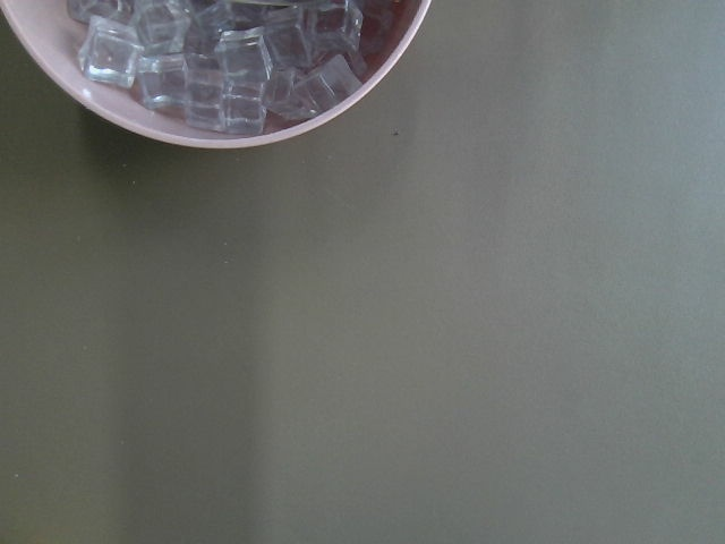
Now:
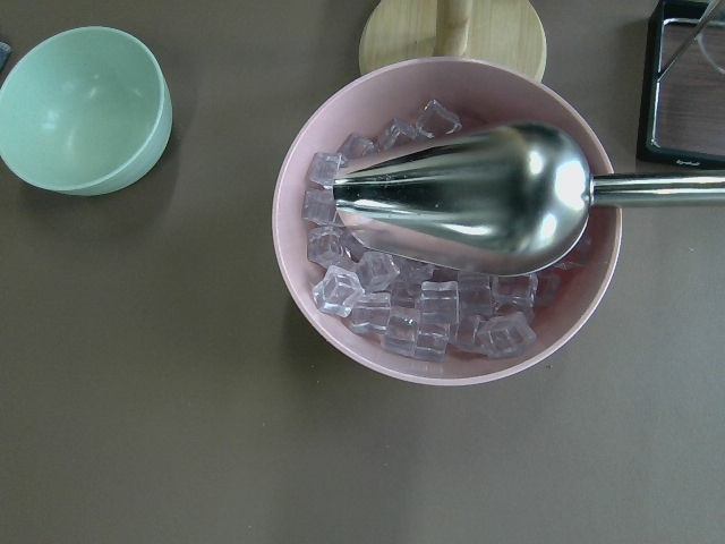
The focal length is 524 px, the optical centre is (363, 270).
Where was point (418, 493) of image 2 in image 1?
[266, 287]
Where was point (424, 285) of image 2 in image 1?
[224, 35]
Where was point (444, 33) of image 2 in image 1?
out of view
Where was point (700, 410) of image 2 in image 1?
[555, 163]
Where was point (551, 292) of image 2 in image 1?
[383, 36]
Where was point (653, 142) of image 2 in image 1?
out of view
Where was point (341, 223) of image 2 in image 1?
out of view
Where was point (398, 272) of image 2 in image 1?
[188, 19]
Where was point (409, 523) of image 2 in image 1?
[260, 318]
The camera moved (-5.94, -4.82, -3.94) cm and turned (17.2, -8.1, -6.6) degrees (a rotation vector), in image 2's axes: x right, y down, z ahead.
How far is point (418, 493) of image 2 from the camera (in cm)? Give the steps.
In image 1: (266, 287)
Lens distortion: small
Corrected for the turn = (266, 287) rotated by (-17.2, 8.1, 6.6) degrees = (328, 442)
Shift in x = 328 - 418 = -90 px
Pixels from centre = 328 - 363 = -35 px
Depth = (focal length × move right - pixels from centre × move ahead) / shift = (524 × (-5.94) - (-35) × (-3.94)) / (-90) = (-3112.56 - 137.9) / (-90) = -3250.46 / (-90) = 36.1 cm
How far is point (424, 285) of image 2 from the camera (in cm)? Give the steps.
In image 1: (224, 35)
Lens distortion: small
Corrected for the turn = (224, 35) rotated by (-17.2, 8.1, 6.6) degrees = (326, 201)
Shift in x = 326 - 424 = -98 px
Pixels from centre = 326 - 363 = -37 px
Depth = (focal length × move right - pixels from centre × move ahead) / shift = (524 × (-5.94) - (-37) × (-3.94)) / (-98) = (-3112.56 - 145.78) / (-98) = -3258.34 / (-98) = 33.2 cm
